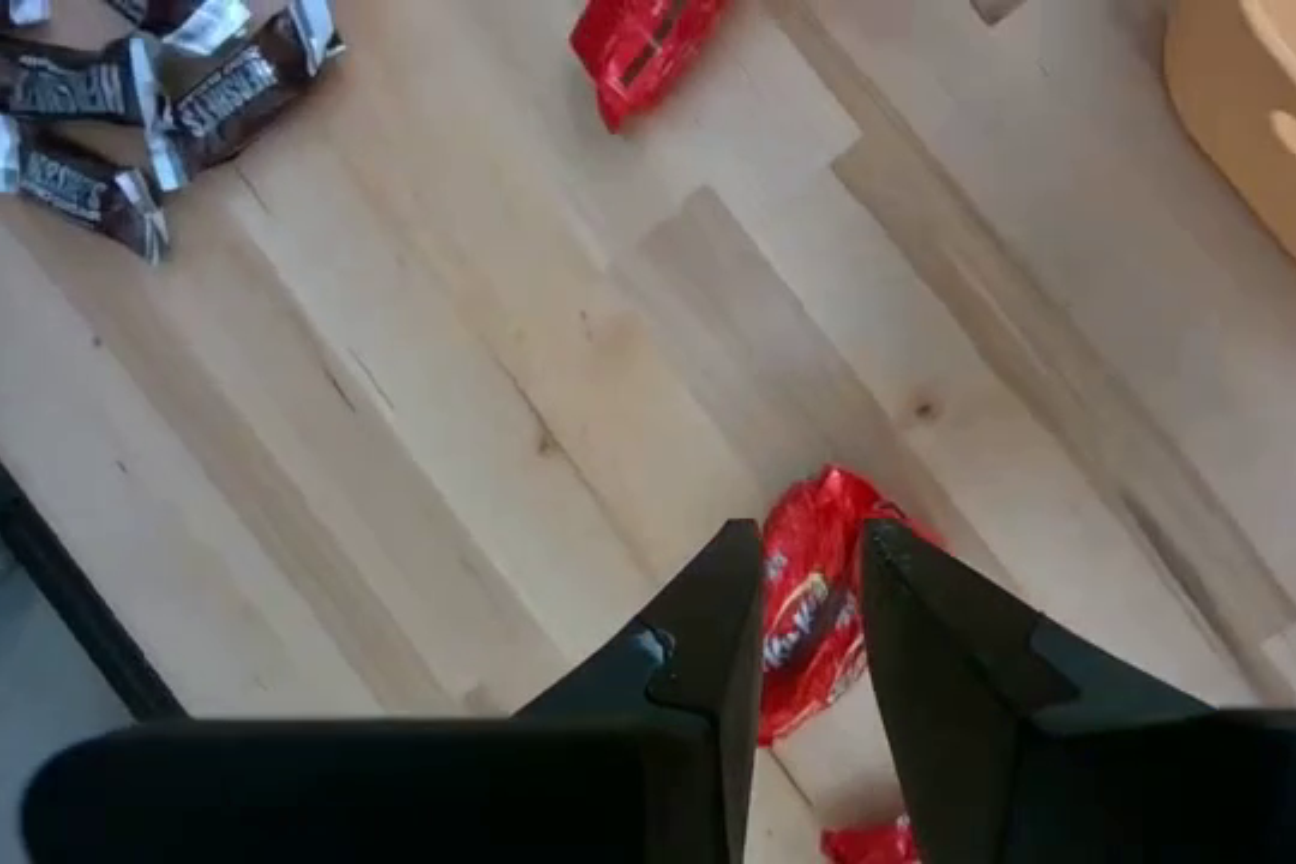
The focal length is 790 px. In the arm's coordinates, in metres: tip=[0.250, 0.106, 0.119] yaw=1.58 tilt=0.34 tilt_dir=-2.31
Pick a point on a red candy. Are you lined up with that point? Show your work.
Red candy: pixel (658, 44)
Spot straight below the gripper: (897, 437)
Offset right in the image ≈ -0.067 m
Offset up in the image ≈ 0.110 m
Image right, in the arm's axes = (cos(yaw), sin(yaw)) = (cos(1.58), sin(1.58)) = (-0.009, 1.000)
Image up, in the arm's axes = (-sin(yaw), cos(yaw)) = (-1.000, -0.009)
Move = offset right × image right + offset up × image up = -0.067 × (-0.009, 1.000) + 0.110 × (-1.000, -0.009) = (-0.109, -0.068) m
Goal = tip + move = (0.250, 0.106) + (-0.109, -0.068) = (0.141, 0.038) m
Length of the move = √((-0.109)² + (-0.068)²) = 0.128 m
Lined up (within 0.02 m)? 0.128 ≥ 0.02, so no
